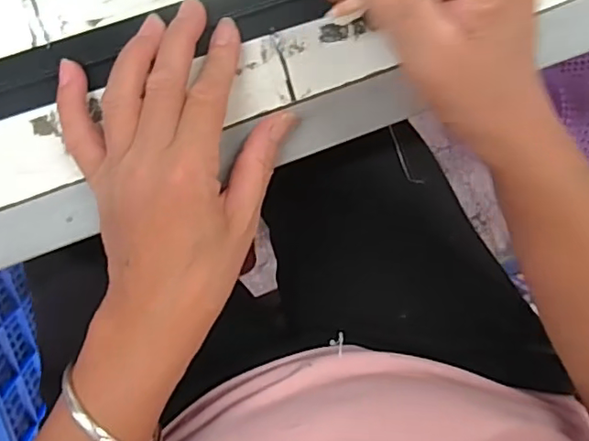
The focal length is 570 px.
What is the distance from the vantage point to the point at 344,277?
1.406ft

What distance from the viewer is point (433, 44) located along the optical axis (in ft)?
0.730

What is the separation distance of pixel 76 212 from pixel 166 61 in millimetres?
100

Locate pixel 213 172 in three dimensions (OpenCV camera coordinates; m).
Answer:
(-0.039, -0.024, 0.266)

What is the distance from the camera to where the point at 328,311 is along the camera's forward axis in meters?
0.427

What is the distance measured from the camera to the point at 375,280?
42.7cm

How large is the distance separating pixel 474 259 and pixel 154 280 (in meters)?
0.249

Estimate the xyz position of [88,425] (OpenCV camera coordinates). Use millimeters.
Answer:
(-103, 98, 288)

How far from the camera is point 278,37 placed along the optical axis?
29.6 cm

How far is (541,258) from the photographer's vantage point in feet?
1.097

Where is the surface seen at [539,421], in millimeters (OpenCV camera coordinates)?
(144, 116, 380)

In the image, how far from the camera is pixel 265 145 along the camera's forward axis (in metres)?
0.291

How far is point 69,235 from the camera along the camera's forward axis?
0.305 metres

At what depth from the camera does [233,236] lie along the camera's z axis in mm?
279
